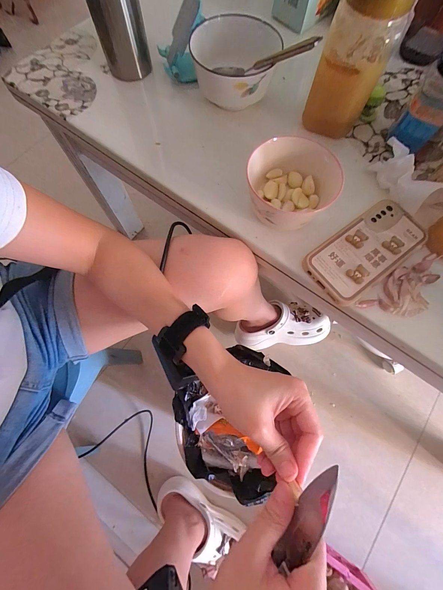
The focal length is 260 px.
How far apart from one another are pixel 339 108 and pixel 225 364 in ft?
1.240

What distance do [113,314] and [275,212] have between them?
253 millimetres

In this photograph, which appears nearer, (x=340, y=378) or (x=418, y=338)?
(x=418, y=338)

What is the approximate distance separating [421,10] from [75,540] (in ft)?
2.958

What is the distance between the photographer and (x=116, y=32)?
0.385 m

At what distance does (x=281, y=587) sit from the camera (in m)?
0.177

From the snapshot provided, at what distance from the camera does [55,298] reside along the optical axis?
0.364 meters

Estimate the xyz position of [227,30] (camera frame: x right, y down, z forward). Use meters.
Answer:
(0.009, -0.403, 0.396)

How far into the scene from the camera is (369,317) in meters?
0.311

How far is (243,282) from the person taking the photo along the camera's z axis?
34.1 cm

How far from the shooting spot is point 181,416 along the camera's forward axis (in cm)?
47.2

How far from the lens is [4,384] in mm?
293

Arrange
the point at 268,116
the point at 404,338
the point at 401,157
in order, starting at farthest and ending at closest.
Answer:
the point at 268,116 > the point at 401,157 > the point at 404,338

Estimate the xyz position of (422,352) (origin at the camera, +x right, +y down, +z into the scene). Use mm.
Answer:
(236, 67, 305)

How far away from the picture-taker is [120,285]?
0.289 metres

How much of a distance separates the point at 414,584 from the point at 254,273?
85.6 cm

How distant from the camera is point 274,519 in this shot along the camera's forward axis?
194 millimetres

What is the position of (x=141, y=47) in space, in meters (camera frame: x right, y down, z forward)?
(-0.126, -0.393, 0.412)

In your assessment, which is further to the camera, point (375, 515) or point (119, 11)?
point (375, 515)

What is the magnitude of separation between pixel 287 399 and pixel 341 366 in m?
0.612

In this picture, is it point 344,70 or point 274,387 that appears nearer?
point 274,387

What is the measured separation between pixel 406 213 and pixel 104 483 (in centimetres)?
87.5

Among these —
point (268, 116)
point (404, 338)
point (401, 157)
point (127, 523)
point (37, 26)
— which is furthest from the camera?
point (37, 26)
